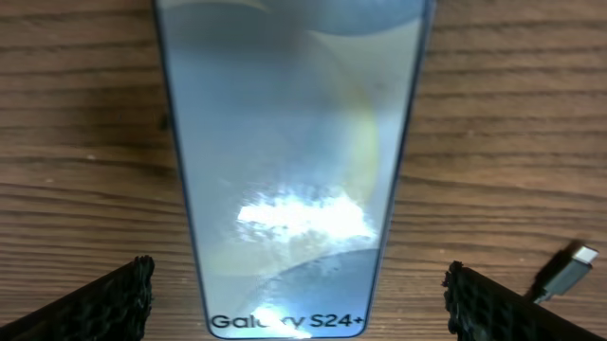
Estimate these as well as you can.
**Fingertips to the charger at x=569, y=270, what's the distance? Use cm.**
It's 13.0 cm.

**Relative to my fingertips, how far to the side is the phone at x=295, y=162? Use cm.**
Around 0.2 cm to the left.

**Distance from the jaw tips to the phone at x=295, y=162 along the approach axis? Use cm.**
About 2.4 cm along the axis.

**Up-down offset from the TCP line to the phone at x=295, y=162, per the wrist camera? Use cm.**
Jog 2.9 cm up.

